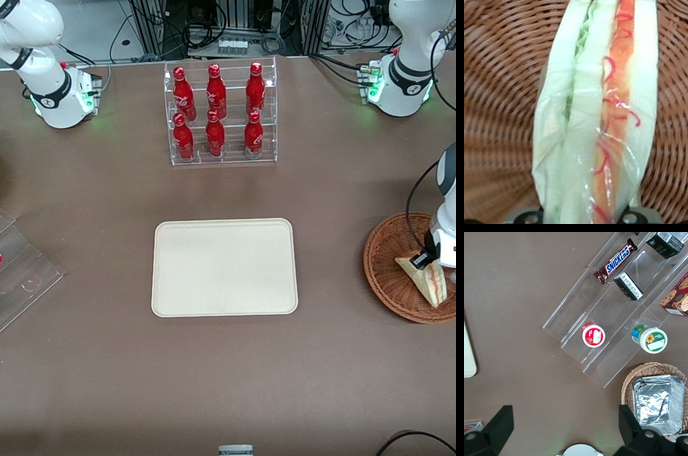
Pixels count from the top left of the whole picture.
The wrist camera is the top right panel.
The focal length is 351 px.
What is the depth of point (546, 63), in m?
0.166
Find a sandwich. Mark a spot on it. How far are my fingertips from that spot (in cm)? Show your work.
Where the fingertips would meet: at (591, 191), depth ~ 16.3 cm
Sandwich: at (597, 139), depth ~ 14.1 cm
Ahead = object depth - fingertip depth = 14.1 - 16.3 = -2.2 cm
Right of the fingertips ~ 0.4 cm
Down from the fingertips ~ -2.8 cm
Straight-line distance = sqrt(ahead**2 + right**2 + down**2) = sqrt((-2.2)**2 + 0.4**2 + (-2.8)**2) = 3.6 cm
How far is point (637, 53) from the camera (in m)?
0.164
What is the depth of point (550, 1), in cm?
23.8
